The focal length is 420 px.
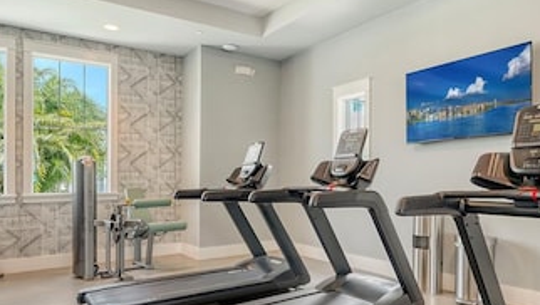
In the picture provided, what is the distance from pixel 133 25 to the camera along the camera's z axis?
598cm

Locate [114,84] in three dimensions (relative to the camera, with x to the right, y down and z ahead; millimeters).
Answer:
(-2233, -997, 6809)

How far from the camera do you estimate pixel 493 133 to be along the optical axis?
3757 millimetres

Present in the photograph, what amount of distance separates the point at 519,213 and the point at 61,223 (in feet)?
19.9

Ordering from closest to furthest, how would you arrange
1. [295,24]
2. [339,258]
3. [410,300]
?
[410,300] → [339,258] → [295,24]

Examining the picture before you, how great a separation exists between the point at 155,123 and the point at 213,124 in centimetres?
99

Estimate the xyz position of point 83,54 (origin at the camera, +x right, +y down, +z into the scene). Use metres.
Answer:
(-2.60, -1.39, 6.64)

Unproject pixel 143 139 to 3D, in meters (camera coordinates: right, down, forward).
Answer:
(-1.89, -0.18, 6.96)

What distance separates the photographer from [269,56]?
7194 millimetres

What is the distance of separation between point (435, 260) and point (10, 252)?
5393 mm

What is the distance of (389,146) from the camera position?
507cm

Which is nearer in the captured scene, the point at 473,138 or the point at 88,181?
the point at 473,138

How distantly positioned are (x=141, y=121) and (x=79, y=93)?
2.98 ft

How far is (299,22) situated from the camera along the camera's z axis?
5637 millimetres

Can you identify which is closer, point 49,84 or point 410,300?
point 410,300

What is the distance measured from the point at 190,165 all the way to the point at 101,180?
1.27 m

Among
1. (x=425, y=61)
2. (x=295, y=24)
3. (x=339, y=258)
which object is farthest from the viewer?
(x=295, y=24)

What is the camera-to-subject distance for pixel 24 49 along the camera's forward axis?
631 cm

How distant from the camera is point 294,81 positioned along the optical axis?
702 centimetres

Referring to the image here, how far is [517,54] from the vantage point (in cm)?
363

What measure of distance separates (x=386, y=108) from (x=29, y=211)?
4954 millimetres

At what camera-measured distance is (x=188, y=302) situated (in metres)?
3.88

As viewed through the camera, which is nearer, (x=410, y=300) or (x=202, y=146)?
(x=410, y=300)
